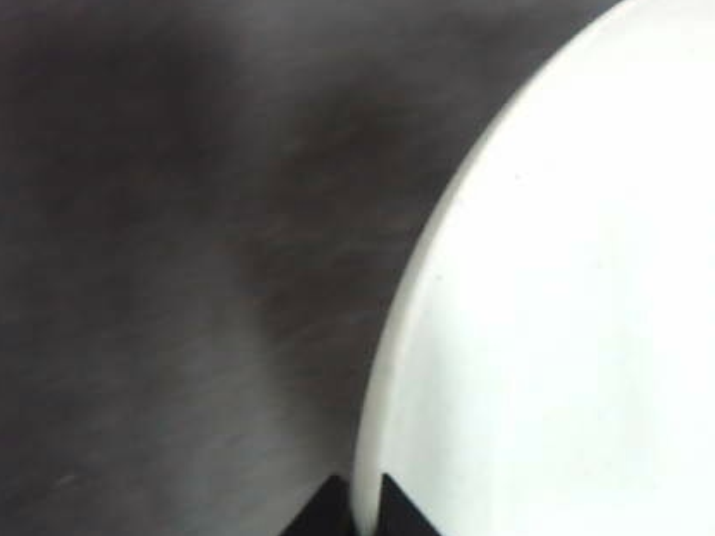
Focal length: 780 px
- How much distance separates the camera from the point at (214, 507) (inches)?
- It's 9.0 inches away.
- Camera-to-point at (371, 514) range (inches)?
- It's 4.1 inches away.
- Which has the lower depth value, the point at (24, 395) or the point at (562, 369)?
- The point at (562, 369), by the look of it.
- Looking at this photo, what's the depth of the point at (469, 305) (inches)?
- Maybe 5.0 inches.
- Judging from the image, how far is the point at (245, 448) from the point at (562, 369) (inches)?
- Somewhere around 4.8 inches.
